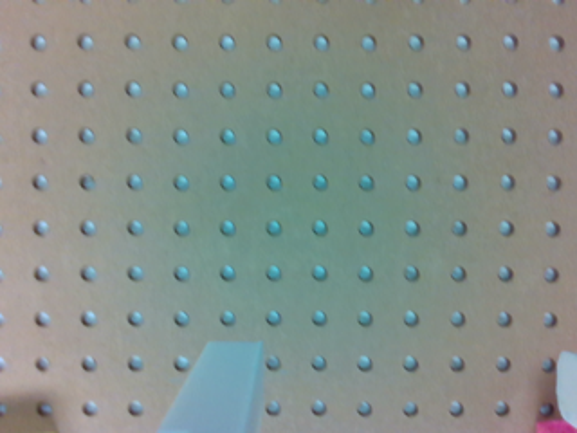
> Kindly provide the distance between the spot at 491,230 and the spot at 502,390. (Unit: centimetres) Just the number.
8.9
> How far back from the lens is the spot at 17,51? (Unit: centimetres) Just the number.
30.1
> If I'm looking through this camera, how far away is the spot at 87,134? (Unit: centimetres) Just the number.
30.2
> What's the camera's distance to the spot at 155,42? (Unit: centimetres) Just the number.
30.0
